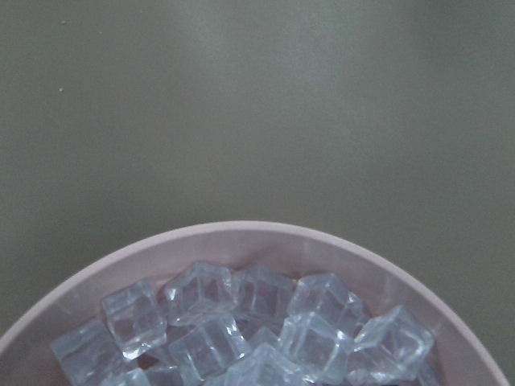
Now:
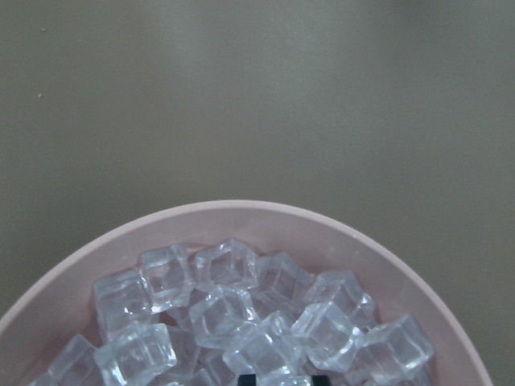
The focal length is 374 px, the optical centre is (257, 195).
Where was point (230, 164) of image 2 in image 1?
[257, 160]
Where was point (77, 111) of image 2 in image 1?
[99, 106]
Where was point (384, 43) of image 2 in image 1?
[415, 33]
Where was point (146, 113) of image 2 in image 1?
[169, 108]
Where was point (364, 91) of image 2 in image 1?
[395, 83]
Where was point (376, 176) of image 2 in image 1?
[410, 173]
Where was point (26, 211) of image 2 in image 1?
[47, 210]
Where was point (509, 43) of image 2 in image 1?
out of view
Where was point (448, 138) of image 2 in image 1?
[485, 133]
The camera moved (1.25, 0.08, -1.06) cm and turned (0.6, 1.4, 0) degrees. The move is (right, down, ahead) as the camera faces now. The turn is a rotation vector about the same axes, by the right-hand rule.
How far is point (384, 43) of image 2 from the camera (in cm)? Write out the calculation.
Match in image 1: (415, 33)
Lens distortion: small
Corrected for the turn = (415, 33) rotated by (-0.6, -1.4, 0) degrees = (404, 39)
Shift in x = 404 − 384 = 20 px
Pixels from centre = 404 − 257 = 147 px
Depth = (focal length × move right − pixels from centre × move ahead) ÷ shift = (374 × 1.25 − 147 × (-1.06)) ÷ 20 = (467.5 − (-155.82)) ÷ 20 = 623.32 ÷ 20 = 31.2 cm
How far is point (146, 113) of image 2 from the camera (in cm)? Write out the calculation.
Match in image 1: (169, 108)
Lens distortion: small
Corrected for the turn = (169, 108) rotated by (-0.6, -1.4, 0) degrees = (160, 112)
Shift in x = 160 − 146 = 14 px
Pixels from centre = 160 − 257 = -97 px
Depth = (focal length × move right − pixels from centre × move ahead) ÷ shift = (374 × 1.25 − (-97) × (-1.06)) ÷ 14 = (467.5 − 102.82) ÷ 14 = 364.68 ÷ 14 = 26.0 cm
